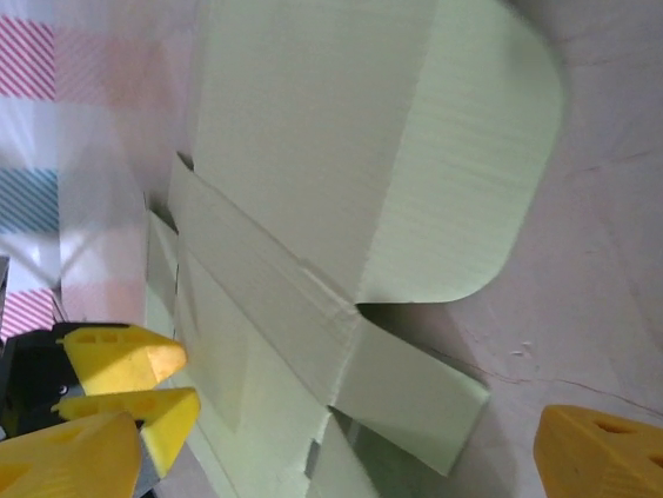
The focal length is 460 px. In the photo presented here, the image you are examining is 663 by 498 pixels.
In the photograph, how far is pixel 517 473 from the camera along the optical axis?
0.13 metres

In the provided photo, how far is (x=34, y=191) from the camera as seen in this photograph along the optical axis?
60.3cm

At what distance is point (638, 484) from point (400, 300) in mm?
90

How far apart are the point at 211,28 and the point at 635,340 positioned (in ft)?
0.74

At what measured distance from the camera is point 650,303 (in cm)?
10.1

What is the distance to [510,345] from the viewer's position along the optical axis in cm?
12.7

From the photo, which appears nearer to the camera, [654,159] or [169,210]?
[654,159]

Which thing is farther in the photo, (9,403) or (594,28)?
(9,403)

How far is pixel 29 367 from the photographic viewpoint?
0.757 feet

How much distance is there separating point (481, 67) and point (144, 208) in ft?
0.92

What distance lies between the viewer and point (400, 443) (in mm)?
158

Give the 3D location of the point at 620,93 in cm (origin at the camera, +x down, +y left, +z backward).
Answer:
(-3.4, -6.4, -10.2)

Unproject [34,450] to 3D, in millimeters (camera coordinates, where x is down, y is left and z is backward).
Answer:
(32, 48, -73)

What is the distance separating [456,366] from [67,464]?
0.11 meters

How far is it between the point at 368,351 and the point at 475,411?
40 millimetres

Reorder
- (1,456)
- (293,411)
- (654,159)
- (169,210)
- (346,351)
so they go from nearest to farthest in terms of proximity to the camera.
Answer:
(1,456) < (654,159) < (346,351) < (293,411) < (169,210)

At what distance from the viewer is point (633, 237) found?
102mm

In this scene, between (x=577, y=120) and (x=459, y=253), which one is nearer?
(x=577, y=120)

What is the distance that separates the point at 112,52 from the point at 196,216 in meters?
0.20

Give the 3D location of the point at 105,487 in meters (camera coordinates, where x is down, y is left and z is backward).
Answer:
(0.043, 0.040, -0.081)

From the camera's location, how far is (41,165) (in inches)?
23.57

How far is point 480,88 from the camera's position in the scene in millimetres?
127

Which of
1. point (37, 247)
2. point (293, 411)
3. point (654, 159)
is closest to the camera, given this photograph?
point (654, 159)
